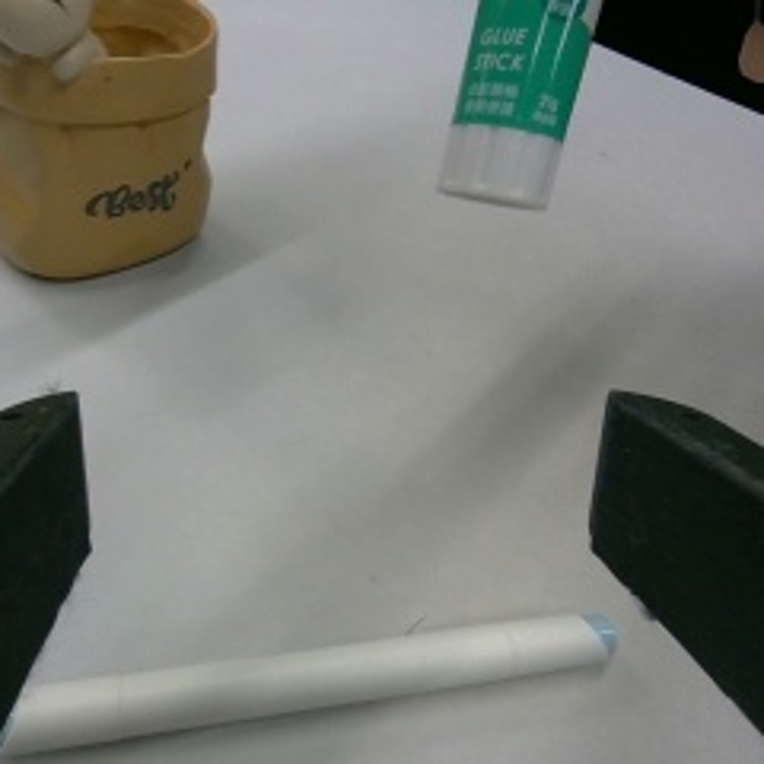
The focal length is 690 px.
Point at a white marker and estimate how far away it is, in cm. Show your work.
Location: (106, 708)
Endpoints: (301, 653), (309, 707)
Span in the image = sqrt((309 - 301)^2 + (707 - 653)^2) = 55 px
Actual span: about 1.2 cm
Distance from the camera = focal length * actual span / span in the image = 690 * 1.2 / 55 = 15.1 cm
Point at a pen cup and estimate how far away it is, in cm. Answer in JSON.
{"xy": [90, 176], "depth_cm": 21.4}
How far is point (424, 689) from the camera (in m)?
0.161
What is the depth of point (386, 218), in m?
0.301
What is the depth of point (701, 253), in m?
0.318
